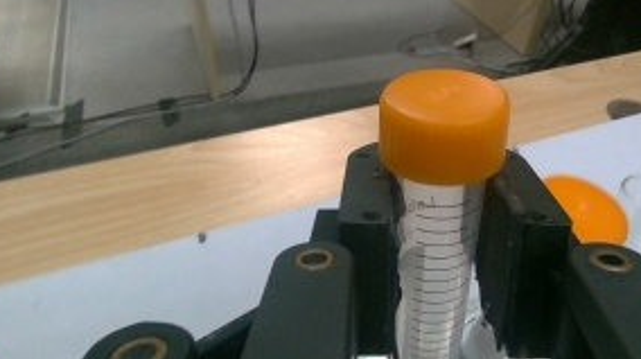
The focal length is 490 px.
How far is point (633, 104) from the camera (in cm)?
41.6
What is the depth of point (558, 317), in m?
0.08
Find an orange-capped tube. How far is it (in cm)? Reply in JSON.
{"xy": [443, 120], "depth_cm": 8.2}
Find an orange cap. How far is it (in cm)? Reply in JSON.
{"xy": [432, 93], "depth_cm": 8.8}
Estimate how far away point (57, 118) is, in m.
1.40
